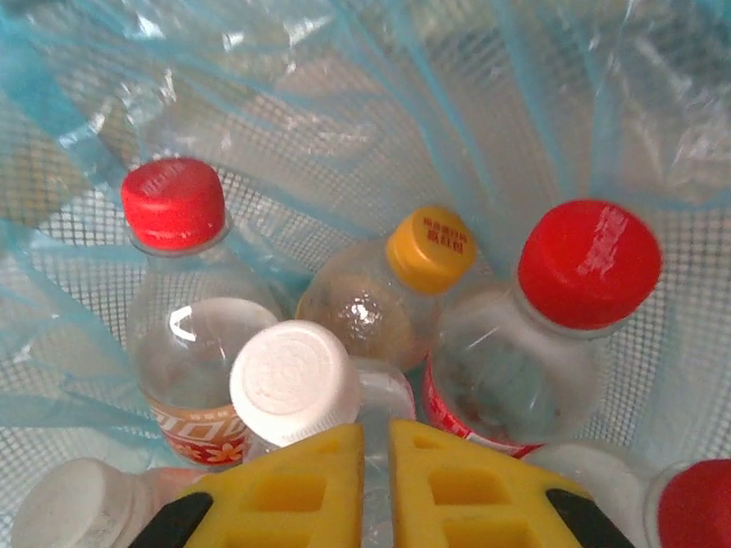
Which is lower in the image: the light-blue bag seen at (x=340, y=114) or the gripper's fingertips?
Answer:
the gripper's fingertips
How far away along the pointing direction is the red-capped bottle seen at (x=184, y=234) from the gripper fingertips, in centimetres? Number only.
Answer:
6.0
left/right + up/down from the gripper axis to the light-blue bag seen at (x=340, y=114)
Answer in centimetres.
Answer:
left by 1.0 / up by 5.6
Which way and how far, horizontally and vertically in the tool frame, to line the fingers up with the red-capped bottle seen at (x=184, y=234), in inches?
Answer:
left by 2.2 / up by 0.9
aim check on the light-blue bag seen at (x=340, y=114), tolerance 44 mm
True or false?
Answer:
false
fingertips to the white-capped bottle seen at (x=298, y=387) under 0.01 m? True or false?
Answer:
false
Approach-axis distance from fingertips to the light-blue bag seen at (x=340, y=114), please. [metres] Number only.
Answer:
0.078
